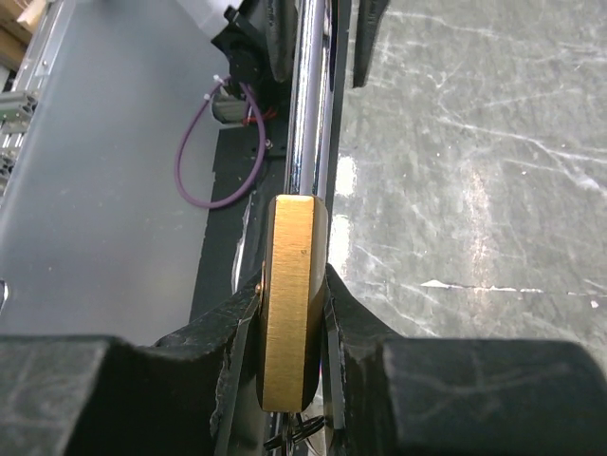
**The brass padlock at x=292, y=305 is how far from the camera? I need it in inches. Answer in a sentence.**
Measured from the camera, the brass padlock at x=292, y=305 is 3.3 inches away.

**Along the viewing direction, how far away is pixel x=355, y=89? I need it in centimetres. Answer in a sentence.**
From the viewpoint of this photo, pixel x=355, y=89 is 48.2 centimetres away.

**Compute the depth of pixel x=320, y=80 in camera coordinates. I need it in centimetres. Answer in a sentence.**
Along the camera's viewing axis, pixel x=320, y=80 is 10.1 centimetres out.

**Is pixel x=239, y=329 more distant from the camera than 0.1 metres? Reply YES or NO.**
NO

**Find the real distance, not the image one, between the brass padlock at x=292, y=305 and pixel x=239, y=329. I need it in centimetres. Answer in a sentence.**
The Euclidean distance from the brass padlock at x=292, y=305 to pixel x=239, y=329 measures 1.4 centimetres.

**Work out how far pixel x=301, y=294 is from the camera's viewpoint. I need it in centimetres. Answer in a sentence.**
The camera is separated from pixel x=301, y=294 by 8.3 centimetres.

